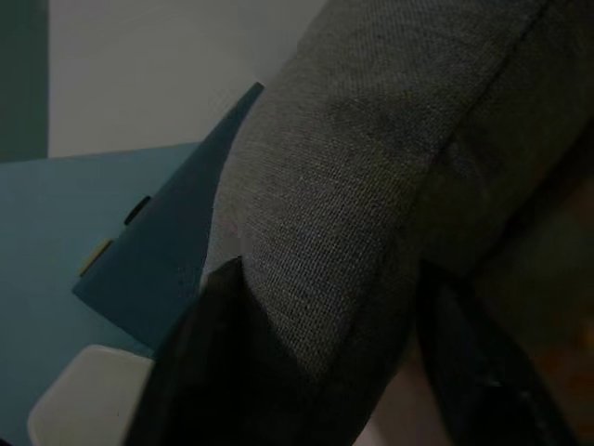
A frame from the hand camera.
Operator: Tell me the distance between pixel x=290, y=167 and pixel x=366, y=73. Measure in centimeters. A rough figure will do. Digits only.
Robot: 3
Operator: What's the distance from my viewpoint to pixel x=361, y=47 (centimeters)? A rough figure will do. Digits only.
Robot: 10
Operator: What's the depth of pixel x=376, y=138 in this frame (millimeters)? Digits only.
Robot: 89
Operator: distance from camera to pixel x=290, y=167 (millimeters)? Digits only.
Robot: 95
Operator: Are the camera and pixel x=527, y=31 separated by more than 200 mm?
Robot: no
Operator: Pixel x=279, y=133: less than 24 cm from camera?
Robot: yes
